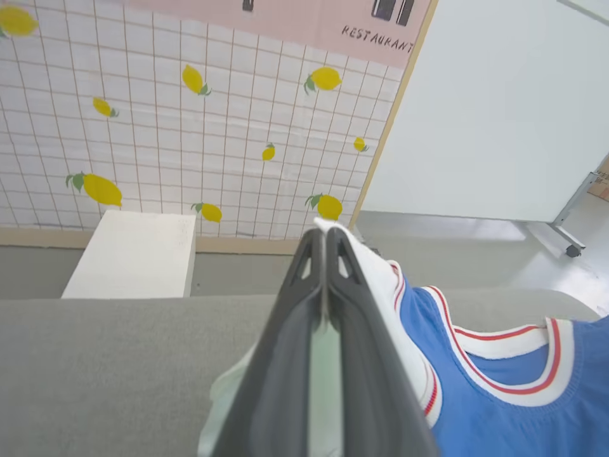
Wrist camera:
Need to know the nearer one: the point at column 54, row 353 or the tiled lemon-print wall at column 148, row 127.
The point at column 54, row 353 sits closer.
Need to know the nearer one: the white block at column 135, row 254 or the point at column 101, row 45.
The point at column 101, row 45 sits closer.
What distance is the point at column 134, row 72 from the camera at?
Approximately 60.5 cm.
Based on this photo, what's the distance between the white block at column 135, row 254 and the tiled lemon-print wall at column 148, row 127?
Roughly 28.6 cm.
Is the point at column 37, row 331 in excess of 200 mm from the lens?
yes
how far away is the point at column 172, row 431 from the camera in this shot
The camera is 27.3 cm from the point at column 172, row 431.
